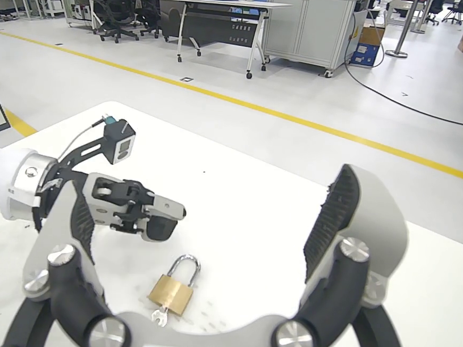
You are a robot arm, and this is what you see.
Set the gripper width for the padlock: how wide is it? Round it. -> Around 4 cm, I'd say.
how long the padlock in real life
Round it. -> Maybe 8 cm.
